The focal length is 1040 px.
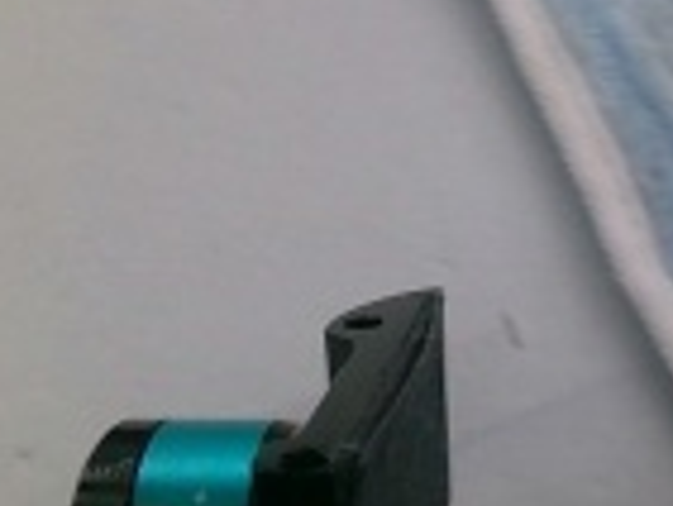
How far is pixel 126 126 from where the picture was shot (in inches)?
6.38

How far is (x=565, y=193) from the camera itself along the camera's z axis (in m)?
0.147

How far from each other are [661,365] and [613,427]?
1.1cm

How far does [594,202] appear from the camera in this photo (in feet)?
0.477

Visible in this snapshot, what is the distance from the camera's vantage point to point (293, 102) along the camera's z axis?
0.162m

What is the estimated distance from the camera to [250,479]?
0.245 ft

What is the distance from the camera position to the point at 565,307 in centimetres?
13.6

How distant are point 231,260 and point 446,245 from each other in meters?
0.029

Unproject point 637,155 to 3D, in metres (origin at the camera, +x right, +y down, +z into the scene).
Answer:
(0.044, -0.015, 0.150)

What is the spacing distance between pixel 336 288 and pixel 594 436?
40mm

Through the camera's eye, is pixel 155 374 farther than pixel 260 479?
Yes

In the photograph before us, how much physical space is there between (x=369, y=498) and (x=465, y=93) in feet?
0.320

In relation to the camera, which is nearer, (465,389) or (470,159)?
(465,389)

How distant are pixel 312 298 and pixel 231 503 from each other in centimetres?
6.4

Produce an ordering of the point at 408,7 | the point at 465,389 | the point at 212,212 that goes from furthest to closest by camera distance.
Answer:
the point at 408,7
the point at 212,212
the point at 465,389

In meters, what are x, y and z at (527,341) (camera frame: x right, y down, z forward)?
(0.025, 0.011, 0.133)

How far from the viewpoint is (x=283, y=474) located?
7.2cm

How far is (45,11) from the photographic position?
0.178 meters

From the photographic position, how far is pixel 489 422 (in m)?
0.127

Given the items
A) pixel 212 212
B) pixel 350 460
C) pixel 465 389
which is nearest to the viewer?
pixel 350 460

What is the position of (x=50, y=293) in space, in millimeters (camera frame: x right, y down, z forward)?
(-36, 6, 146)

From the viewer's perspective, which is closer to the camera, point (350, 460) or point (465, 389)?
point (350, 460)
